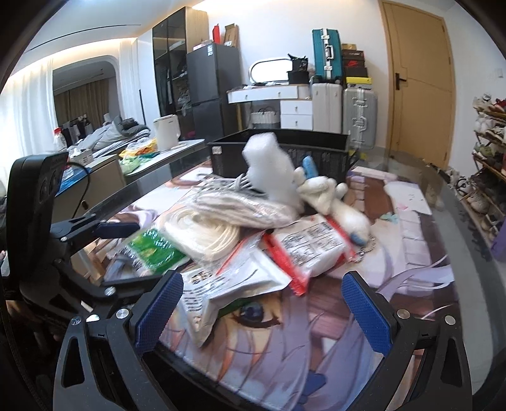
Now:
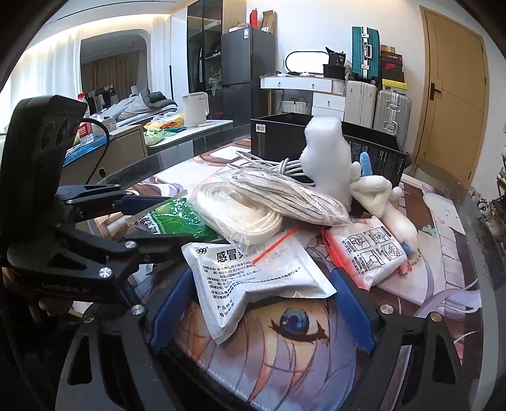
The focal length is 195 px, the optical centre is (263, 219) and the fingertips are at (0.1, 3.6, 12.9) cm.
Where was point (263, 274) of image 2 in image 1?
[226, 281]
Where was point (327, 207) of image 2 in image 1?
[272, 212]
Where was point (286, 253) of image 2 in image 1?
[246, 258]
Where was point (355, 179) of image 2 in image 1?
[301, 183]
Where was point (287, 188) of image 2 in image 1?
[237, 203]
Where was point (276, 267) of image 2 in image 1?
[237, 273]
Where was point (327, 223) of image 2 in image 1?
[276, 226]
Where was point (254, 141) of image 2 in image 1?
[213, 162]
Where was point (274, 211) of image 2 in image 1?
[230, 224]
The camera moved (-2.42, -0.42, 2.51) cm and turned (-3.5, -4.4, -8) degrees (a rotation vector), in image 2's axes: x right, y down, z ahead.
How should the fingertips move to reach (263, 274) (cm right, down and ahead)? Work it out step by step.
In image 1: (226, 281)
Lens distortion: too large to triangulate
Estimated depth ≈ 10.7 cm
Right of the camera = (x − centre x) × depth / focal length = (263 − 263) × 10.7 / 195 = 0.0 cm
Down from the camera = (y − centre y) × depth / focal length = (274 − 219) × 10.7 / 195 = 3.0 cm
Offset = (right, down, depth) − fingertips = (0.0, 3.0, 10.7) − (0.1, 3.6, 12.9) = (-0.1, -0.6, -2.2) cm
Between the fingers? maybe
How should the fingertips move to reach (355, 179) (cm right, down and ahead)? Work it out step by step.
In image 1: (301, 183)
Lens distortion: too large to triangulate
Estimated depth ≈ 14.7 cm
Right of the camera ≈ 7.7 cm
Down from the camera ≈ -3.3 cm
Offset = (right, down, depth) − fingertips = (7.7, -3.3, 14.7) − (0.1, 3.6, 12.9) = (7.6, -6.9, 1.8) cm
Between the fingers? no
